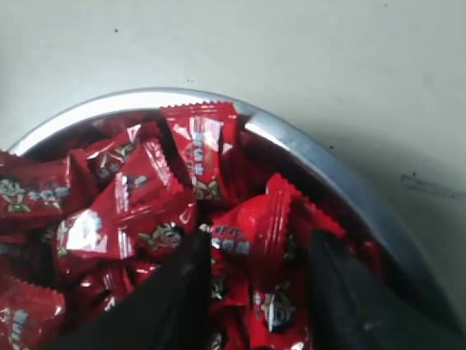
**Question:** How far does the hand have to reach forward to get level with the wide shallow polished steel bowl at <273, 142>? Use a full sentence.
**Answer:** In the pointing direction, the distance still to close between the jaws and the wide shallow polished steel bowl at <273, 142> is 0.6 inches.

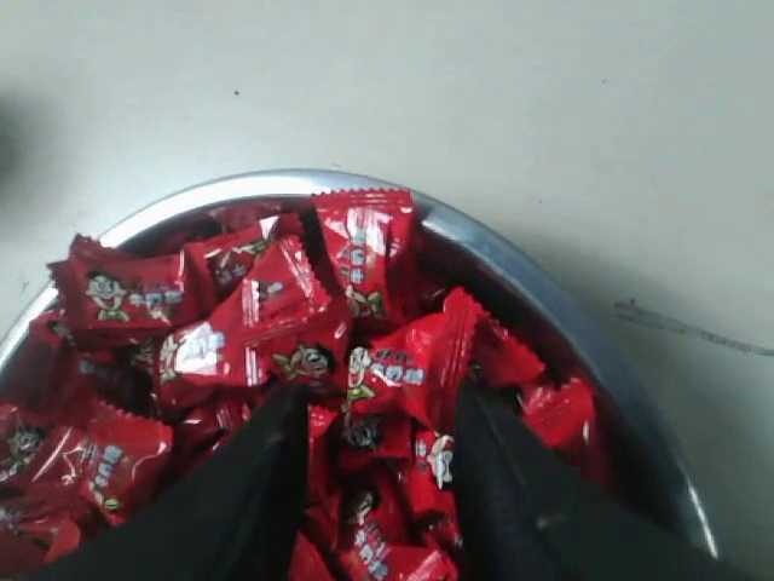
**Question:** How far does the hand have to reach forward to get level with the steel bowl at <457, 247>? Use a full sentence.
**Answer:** In the pointing direction, the distance still to close between the jaws and the steel bowl at <457, 247> is 1.4 inches.

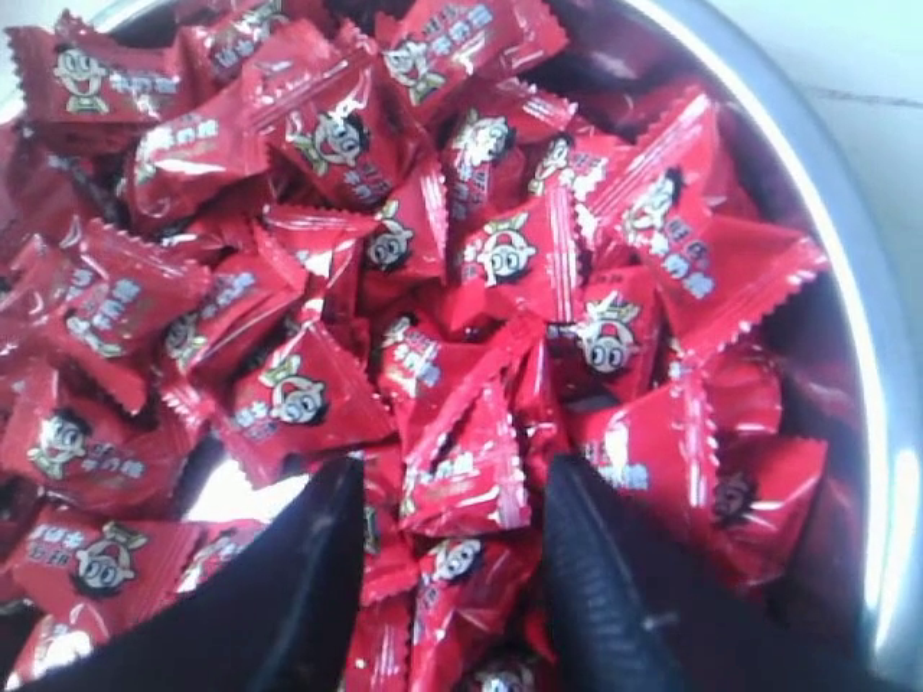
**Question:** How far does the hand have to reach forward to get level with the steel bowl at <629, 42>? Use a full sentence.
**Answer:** In the pointing direction, the distance still to close between the jaws and the steel bowl at <629, 42> is 2.1 inches.

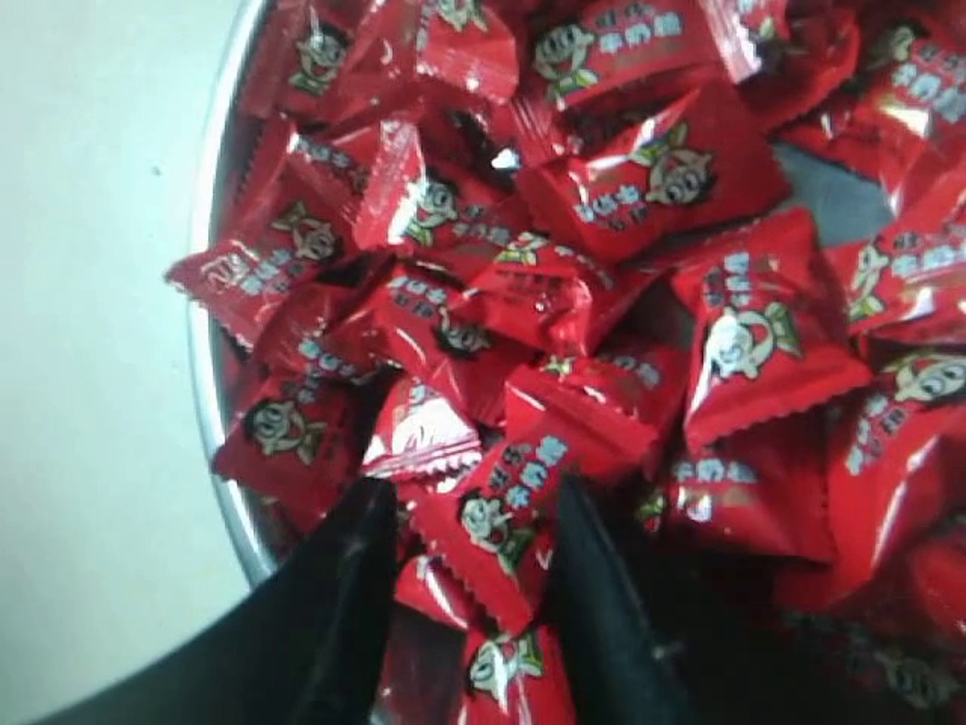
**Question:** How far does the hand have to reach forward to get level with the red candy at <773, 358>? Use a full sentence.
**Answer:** In the pointing direction, the distance still to close between the jaws and the red candy at <773, 358> is 0.2 inches.

